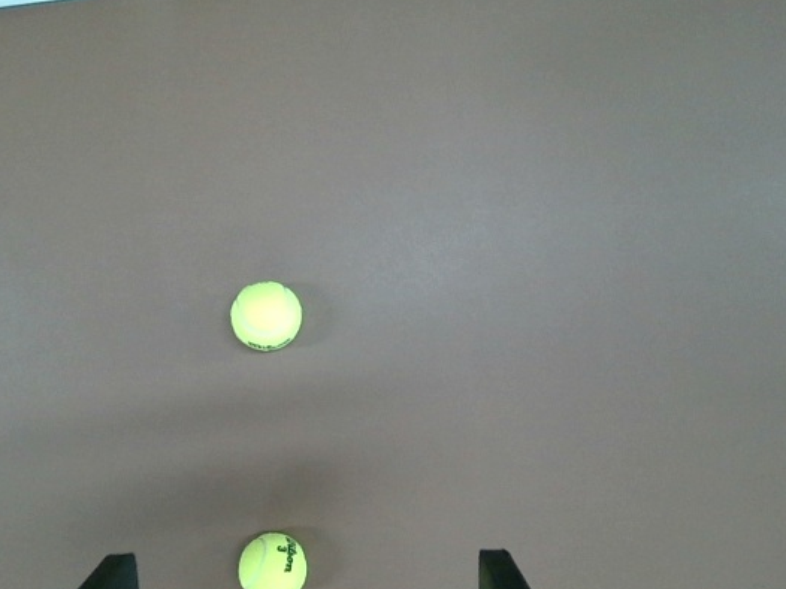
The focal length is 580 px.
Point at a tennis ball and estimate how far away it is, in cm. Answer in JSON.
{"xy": [272, 568], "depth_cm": 55.0}
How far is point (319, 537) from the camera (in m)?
0.609
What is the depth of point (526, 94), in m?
0.583
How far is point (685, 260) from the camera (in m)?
0.594
